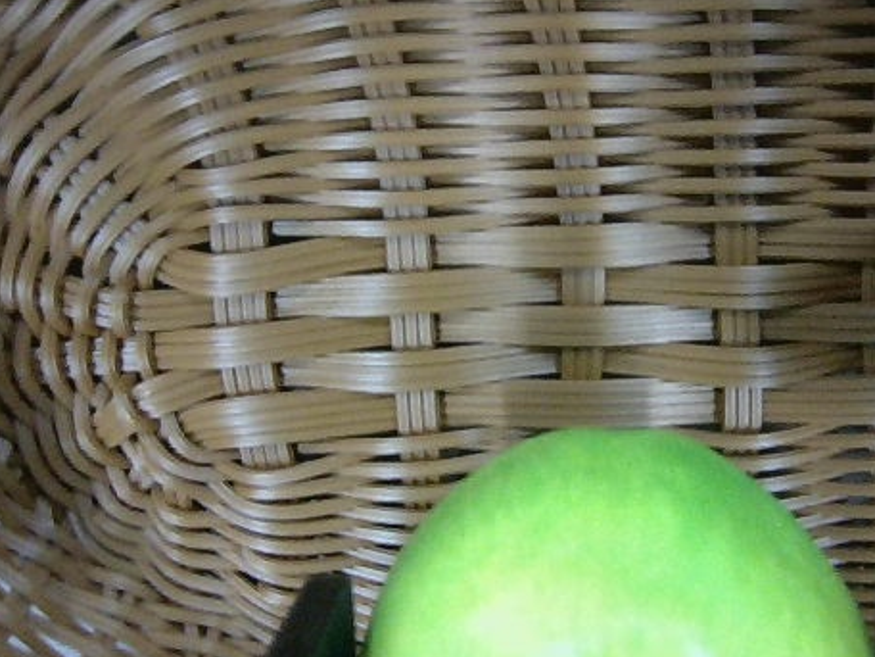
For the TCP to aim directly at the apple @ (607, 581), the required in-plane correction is 0.3 centimeters to the left and 1.8 centimeters up.
